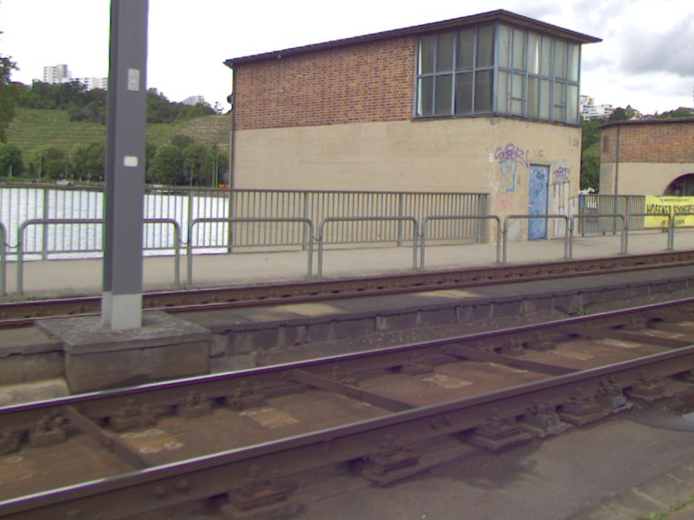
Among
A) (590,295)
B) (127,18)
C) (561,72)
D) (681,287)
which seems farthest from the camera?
(561,72)

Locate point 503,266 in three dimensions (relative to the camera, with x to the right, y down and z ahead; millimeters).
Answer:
(2986, 102, 14255)

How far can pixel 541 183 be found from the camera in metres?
19.7

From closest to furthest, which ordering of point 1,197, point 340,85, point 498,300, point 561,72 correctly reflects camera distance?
1. point 498,300
2. point 1,197
3. point 561,72
4. point 340,85

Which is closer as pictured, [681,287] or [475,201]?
[681,287]

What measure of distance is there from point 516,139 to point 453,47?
288 centimetres

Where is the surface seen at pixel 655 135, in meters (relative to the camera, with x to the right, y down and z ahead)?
(18.06, -7.00, 42.91)

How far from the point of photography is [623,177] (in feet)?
146

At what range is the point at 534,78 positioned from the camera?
19066mm

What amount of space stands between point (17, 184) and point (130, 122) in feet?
24.3

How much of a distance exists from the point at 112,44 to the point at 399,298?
346 centimetres

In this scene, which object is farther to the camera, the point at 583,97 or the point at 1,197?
the point at 583,97

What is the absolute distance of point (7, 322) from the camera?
764 centimetres

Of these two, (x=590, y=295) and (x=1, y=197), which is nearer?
(x=590, y=295)

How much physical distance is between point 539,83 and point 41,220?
13775mm

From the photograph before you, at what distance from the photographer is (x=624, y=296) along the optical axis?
30.1 feet

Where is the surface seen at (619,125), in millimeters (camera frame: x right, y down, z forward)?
(16586, -7816, 44571)

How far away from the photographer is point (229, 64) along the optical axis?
27389mm

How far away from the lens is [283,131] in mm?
24710

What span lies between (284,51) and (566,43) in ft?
30.5

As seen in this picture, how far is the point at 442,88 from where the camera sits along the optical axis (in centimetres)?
1947

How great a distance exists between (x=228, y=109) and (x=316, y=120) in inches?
242

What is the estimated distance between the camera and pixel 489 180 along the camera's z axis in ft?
60.3
